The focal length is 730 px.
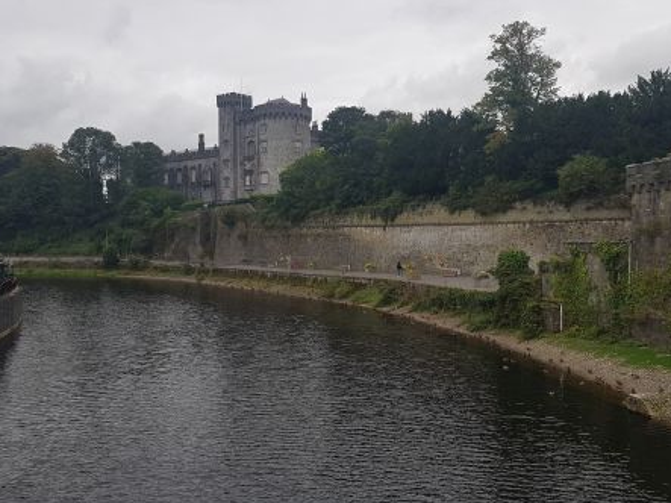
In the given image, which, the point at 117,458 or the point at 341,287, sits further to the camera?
the point at 341,287

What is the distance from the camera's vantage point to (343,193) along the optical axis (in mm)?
79296

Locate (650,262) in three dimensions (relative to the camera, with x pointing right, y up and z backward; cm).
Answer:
(1387, -50, -3165)

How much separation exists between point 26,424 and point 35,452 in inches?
131

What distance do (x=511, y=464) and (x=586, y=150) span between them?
134 feet

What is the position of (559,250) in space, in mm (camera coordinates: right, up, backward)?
(16318, 57, -52518)

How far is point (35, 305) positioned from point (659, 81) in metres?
54.8

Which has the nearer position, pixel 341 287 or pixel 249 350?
pixel 249 350

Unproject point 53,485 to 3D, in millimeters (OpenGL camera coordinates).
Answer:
(-7470, -6205, -19754)

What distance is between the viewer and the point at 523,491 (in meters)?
18.9

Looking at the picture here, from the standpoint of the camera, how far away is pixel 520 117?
206 ft

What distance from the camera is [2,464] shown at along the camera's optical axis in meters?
21.3

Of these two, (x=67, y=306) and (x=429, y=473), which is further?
(x=67, y=306)

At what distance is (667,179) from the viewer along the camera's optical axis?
31.0 meters

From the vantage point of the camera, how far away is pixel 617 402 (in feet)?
87.7

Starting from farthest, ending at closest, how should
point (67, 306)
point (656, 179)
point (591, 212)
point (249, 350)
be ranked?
point (67, 306), point (591, 212), point (249, 350), point (656, 179)

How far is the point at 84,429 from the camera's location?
24890mm

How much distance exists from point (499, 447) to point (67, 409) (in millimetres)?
15731

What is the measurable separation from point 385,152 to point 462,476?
61950mm

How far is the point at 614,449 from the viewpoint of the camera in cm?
2188

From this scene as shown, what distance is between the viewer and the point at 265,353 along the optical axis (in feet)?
126

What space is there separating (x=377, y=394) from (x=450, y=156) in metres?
44.8

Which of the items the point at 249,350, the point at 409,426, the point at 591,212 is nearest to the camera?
the point at 409,426
